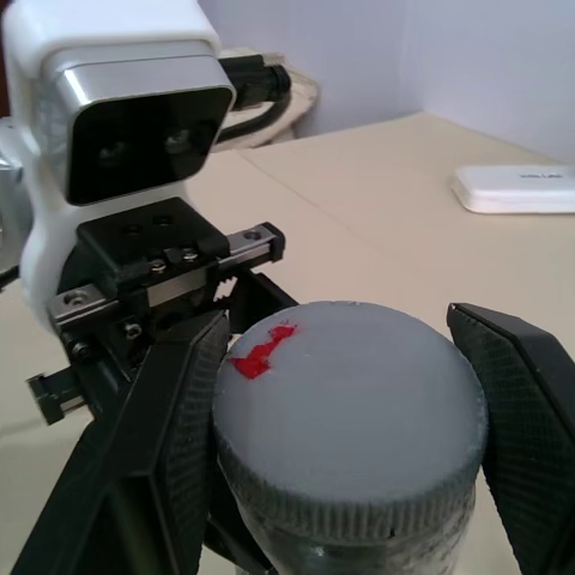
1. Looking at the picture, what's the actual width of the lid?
I'd estimate 4cm.
